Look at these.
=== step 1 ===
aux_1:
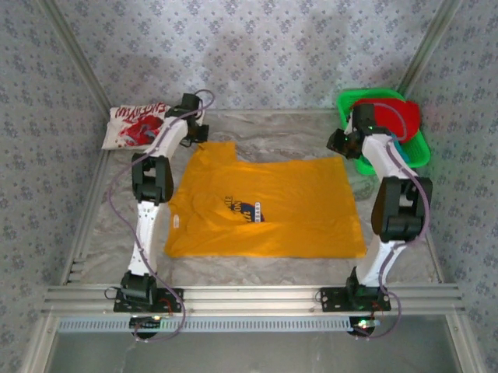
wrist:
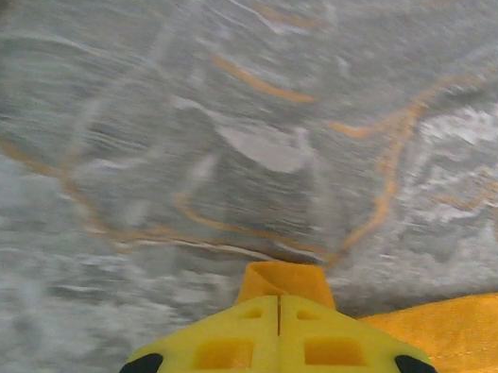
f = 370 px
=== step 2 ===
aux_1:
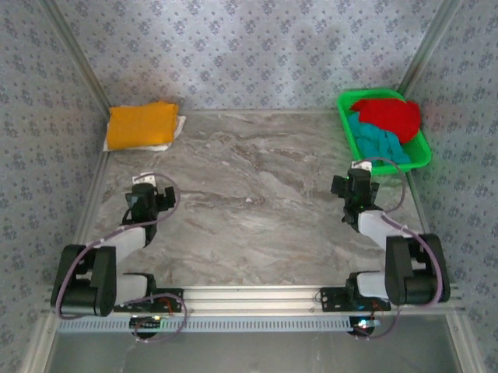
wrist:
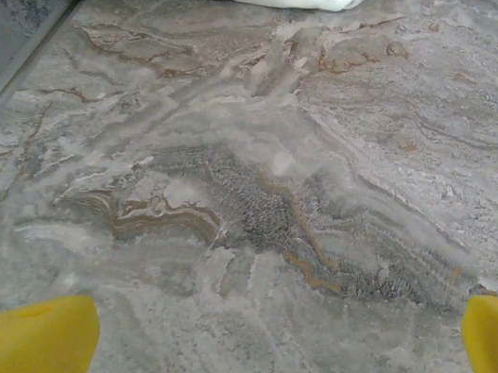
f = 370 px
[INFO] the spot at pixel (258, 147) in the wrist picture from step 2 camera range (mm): 198
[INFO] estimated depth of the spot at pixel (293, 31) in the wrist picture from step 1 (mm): 106
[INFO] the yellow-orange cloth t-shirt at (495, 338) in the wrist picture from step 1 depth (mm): 105
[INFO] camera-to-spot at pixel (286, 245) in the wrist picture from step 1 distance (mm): 109
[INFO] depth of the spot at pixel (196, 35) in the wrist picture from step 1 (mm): 107
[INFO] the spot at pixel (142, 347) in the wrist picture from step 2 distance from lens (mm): 155
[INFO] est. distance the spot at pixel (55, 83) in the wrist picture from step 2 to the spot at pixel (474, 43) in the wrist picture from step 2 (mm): 268
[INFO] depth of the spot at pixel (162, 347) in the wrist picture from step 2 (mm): 153
